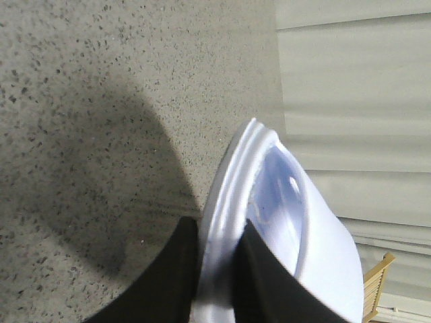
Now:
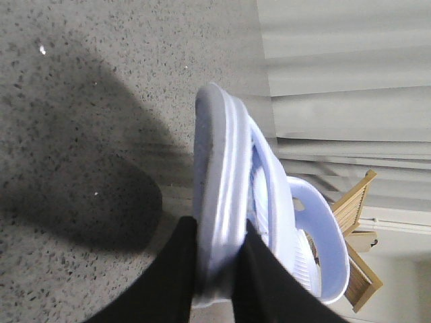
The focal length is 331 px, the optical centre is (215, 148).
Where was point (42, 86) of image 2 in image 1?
[120, 151]
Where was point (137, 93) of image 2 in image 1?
[182, 160]
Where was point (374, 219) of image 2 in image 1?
[393, 309]
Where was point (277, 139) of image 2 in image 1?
hidden
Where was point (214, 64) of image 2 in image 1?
hidden
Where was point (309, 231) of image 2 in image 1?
hidden
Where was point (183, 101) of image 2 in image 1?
[215, 169]
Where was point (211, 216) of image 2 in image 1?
moved
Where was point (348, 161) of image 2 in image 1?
[365, 242]
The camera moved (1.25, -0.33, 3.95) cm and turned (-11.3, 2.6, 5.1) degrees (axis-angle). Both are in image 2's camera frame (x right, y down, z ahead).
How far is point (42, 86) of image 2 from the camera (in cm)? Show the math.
Same point in image 1: (120, 151)
Lens distortion: small
Corrected for the turn = (120, 151) rotated by (11.3, -2.6, -5.1) degrees = (100, 94)
Parallax in x = 100 - 42 = 58 px
Pixels from centre = 100 - 215 = -115 px
Depth = (focal length · move right - pixels from centre · move ahead) / parallax = (331 · 1.25 - (-115) · 3.95) / 58 = (413.75 - (-454.25)) / 58 = 868 / 58 = 15.0 cm
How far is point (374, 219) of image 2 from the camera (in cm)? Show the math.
Same point in image 1: (393, 309)
Lens distortion: small
Corrected for the turn = (393, 309) rotated by (11.3, -2.6, -5.1) degrees = (373, 218)
Parallax in x = 373 - 374 = -1 px, too small to triangulate
Estimated depth ≈ 139.1 cm
